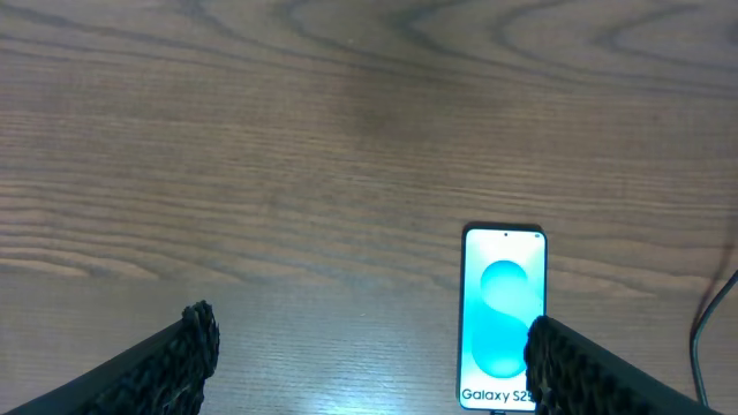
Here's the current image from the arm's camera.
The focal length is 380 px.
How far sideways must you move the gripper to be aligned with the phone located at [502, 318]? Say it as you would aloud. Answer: eleven centimetres to the right
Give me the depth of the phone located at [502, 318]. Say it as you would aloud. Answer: thirty-three centimetres
